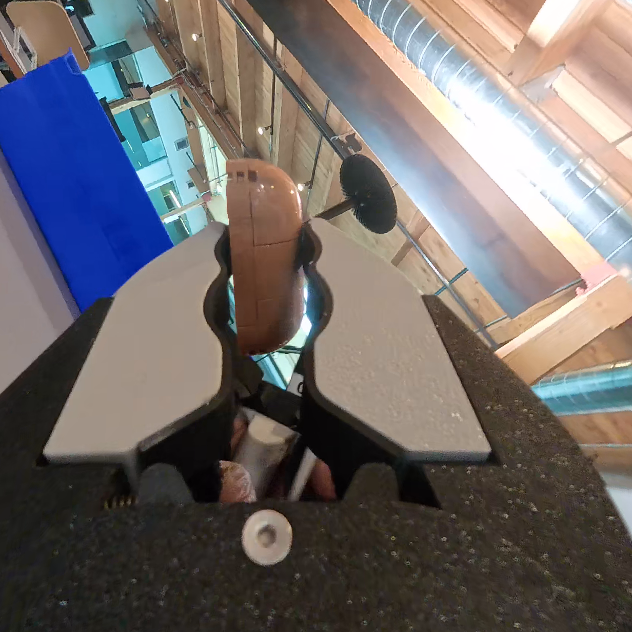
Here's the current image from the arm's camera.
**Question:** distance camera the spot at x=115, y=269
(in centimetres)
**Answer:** 36.2 centimetres

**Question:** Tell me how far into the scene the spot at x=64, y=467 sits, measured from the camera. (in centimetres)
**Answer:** 6.1 centimetres

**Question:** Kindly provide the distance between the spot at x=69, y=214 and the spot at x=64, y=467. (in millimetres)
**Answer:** 371 millimetres

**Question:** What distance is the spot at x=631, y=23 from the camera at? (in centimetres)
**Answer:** 203.4 centimetres

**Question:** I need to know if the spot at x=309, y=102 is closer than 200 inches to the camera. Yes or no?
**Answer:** yes

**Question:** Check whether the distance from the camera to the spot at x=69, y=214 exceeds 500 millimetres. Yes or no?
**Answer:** no

